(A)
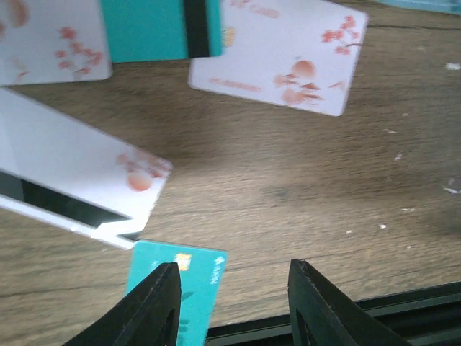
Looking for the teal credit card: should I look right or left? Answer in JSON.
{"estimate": "left"}

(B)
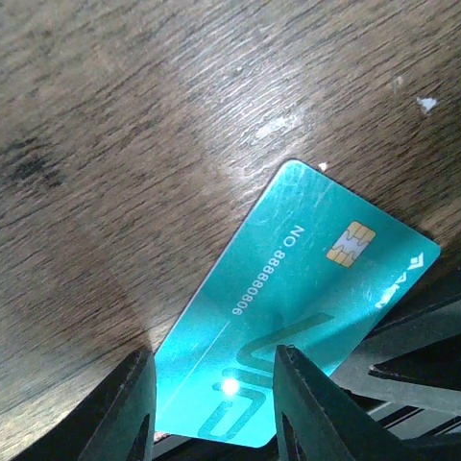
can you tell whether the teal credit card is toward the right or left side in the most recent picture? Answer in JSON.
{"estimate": "right"}

